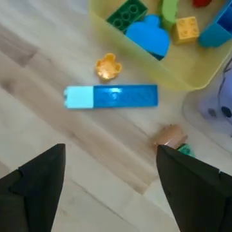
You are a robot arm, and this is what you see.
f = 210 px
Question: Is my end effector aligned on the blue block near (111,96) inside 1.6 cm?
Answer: No.

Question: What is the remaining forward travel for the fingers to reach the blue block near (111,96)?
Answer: Approximately 20.5 cm.

